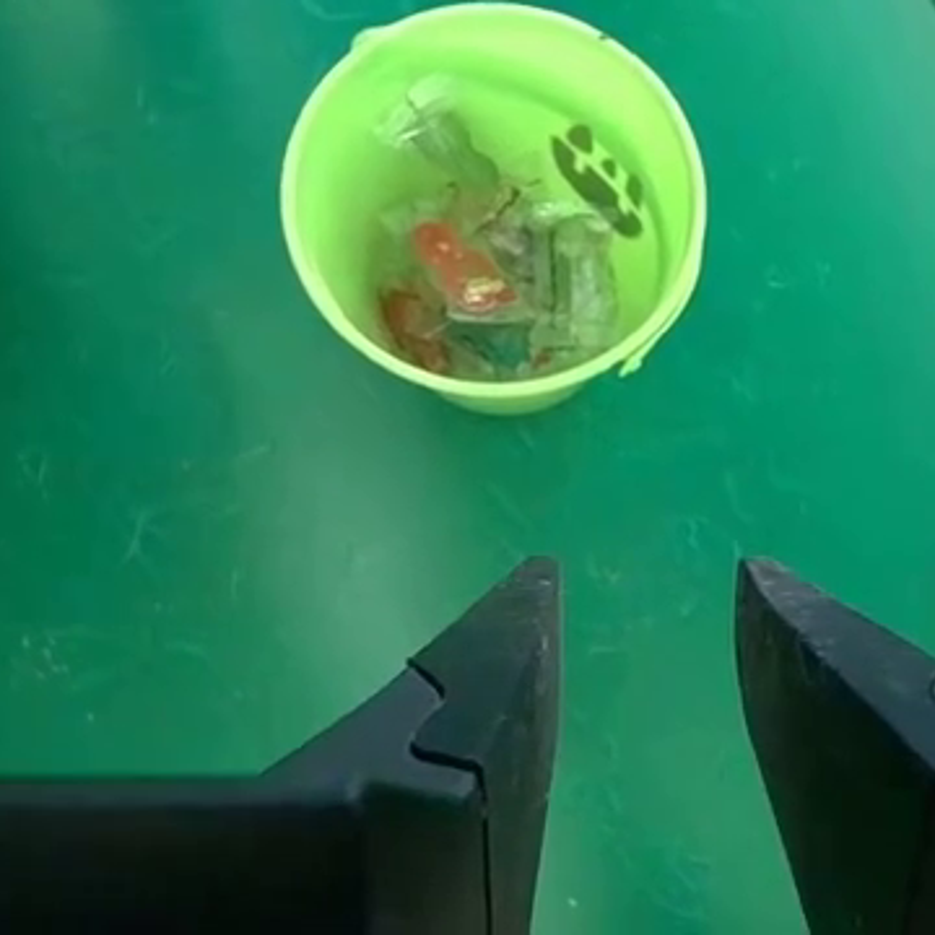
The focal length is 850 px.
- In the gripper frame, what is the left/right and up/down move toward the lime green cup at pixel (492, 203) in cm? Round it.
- 5 cm left, then 3 cm up
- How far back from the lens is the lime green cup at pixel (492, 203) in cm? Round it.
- Approx. 38 cm
